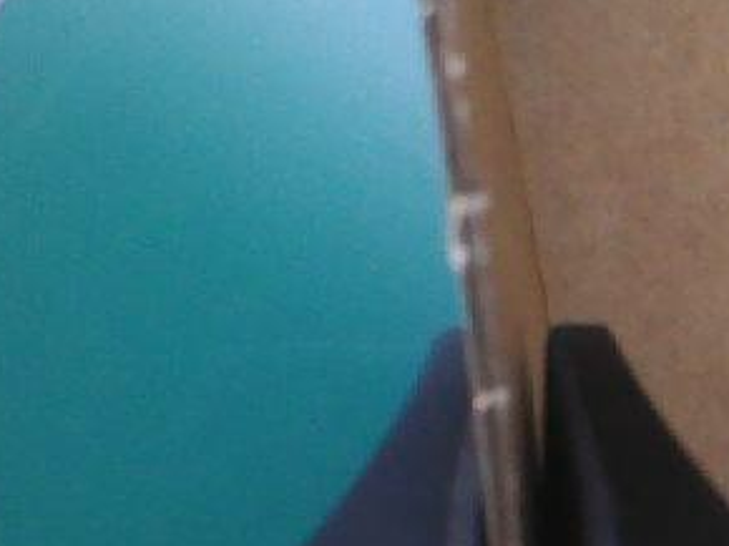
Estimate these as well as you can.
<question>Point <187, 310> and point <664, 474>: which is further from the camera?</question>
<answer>Point <187, 310>.</answer>
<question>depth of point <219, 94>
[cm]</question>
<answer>Around 43.1 centimetres.</answer>
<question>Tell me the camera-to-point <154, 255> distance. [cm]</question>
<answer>Around 43.4 centimetres.</answer>
